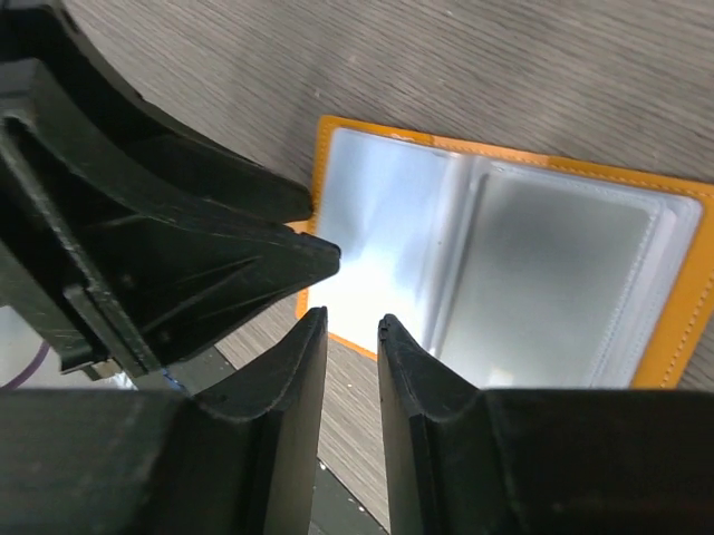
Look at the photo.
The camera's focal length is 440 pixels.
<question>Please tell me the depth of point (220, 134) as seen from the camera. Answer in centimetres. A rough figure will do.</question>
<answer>24</answer>
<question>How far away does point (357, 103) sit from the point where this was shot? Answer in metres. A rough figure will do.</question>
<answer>0.19</answer>
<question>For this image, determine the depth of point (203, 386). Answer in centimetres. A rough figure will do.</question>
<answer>30</answer>
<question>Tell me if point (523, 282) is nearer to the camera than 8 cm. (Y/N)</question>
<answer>N</answer>
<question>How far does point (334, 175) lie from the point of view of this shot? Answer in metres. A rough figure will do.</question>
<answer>0.20</answer>
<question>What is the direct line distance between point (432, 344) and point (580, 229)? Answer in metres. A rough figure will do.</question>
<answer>0.08</answer>
